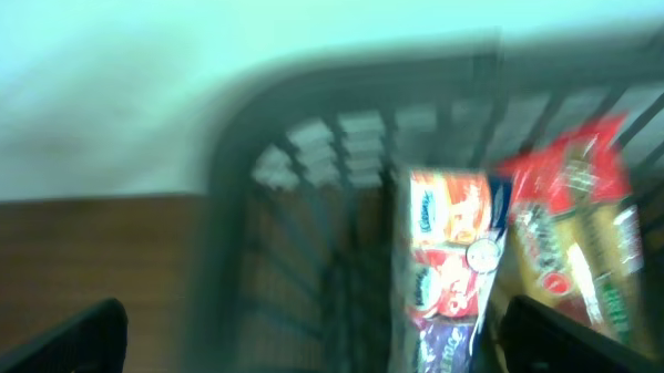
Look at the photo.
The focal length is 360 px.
Between pixel (x=303, y=333) and pixel (x=102, y=186), which is nearer the lens? Answer: It's pixel (x=303, y=333).
How far off is pixel (x=241, y=231) from pixel (x=303, y=333)? In mm, please. A rough figure will do. Answer: It's about 176 millimeters.
What's the depth of pixel (x=123, y=296) in this frame? In mm, please. A rough figure will do. Answer: Pixel (x=123, y=296) sits about 462 millimeters away.
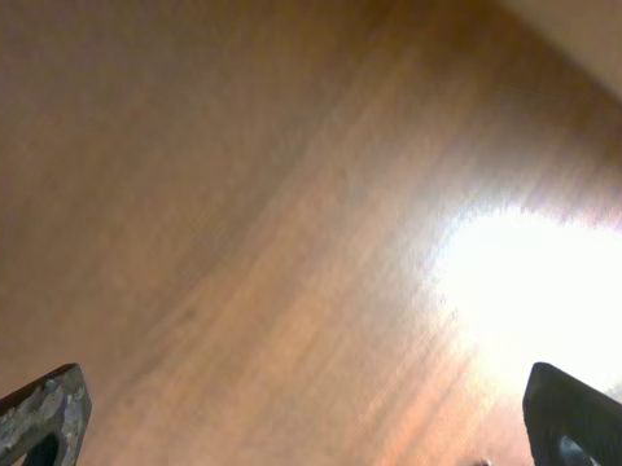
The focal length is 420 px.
How far off is pixel (x=490, y=333) from pixel (x=270, y=290)? In mm, please. A rough figure will do. Answer: It's about 213 millimeters.
What's the depth of pixel (x=249, y=326) in this frame? In mm, please. A rough figure will do. Answer: Pixel (x=249, y=326) sits about 368 millimeters away.
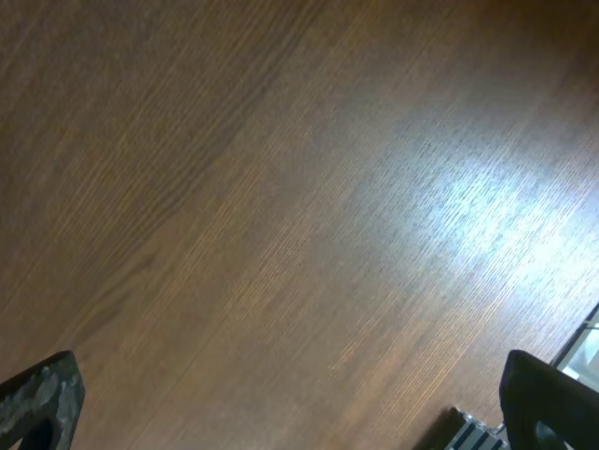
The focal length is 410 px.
How far off is pixel (x=225, y=398) from pixel (x=242, y=311)? In mm, please. A rough figure will do. Answer: It's about 81 millimeters.
What's the depth of pixel (x=434, y=286) in this frame? In mm, please. A rough figure will do. Answer: Pixel (x=434, y=286) sits about 363 millimeters away.
